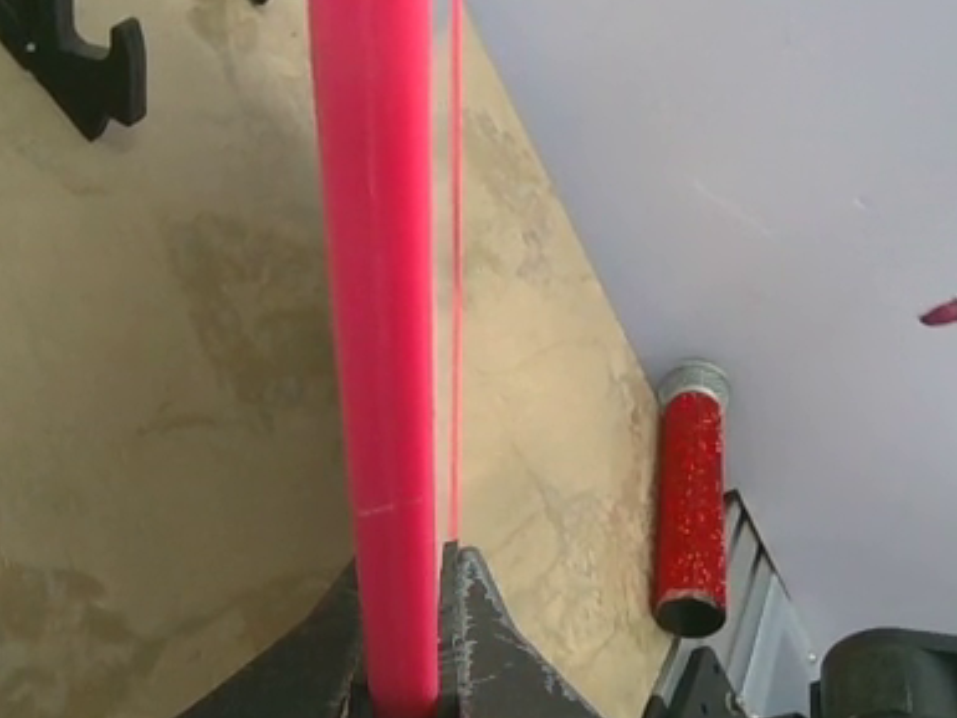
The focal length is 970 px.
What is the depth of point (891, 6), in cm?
58.9
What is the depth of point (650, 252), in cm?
69.1
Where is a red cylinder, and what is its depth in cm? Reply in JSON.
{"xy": [692, 470], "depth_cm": 61.2}
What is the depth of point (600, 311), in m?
0.655
